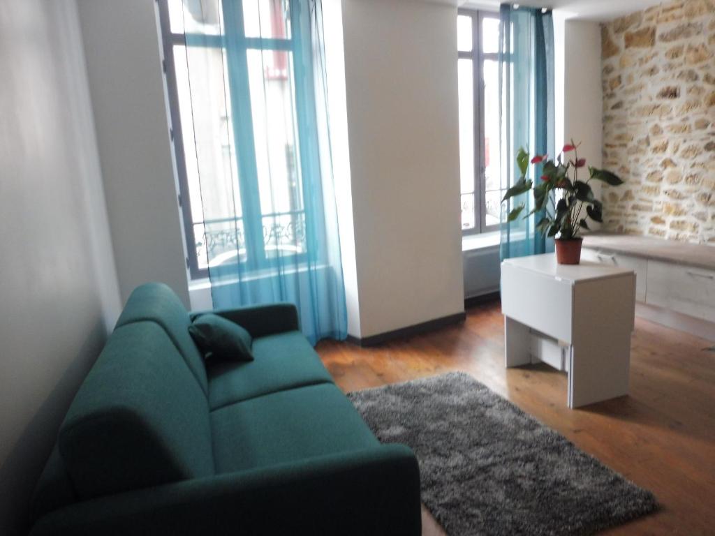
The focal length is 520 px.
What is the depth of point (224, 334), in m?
2.646
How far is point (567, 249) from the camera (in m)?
3.052
